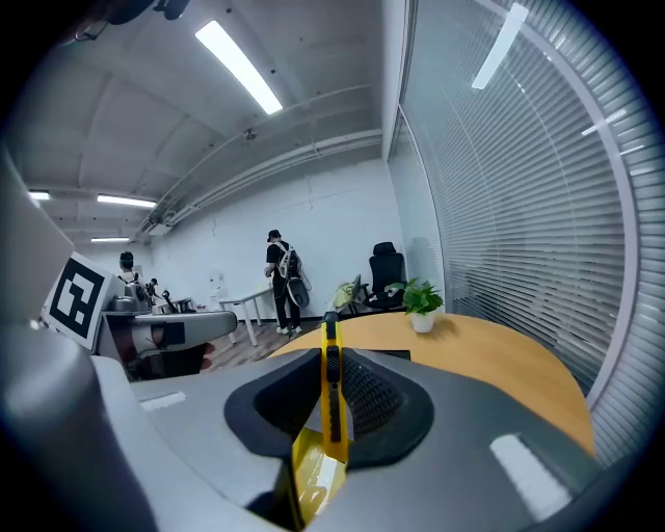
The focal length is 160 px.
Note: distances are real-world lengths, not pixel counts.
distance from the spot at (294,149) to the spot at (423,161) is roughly 2.35 m
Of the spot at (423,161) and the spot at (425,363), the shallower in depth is the spot at (425,363).
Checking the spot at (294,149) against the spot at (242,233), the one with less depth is the spot at (294,149).
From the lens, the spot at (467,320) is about 0.54 m away.
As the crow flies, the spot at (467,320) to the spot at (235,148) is 3.56 m.
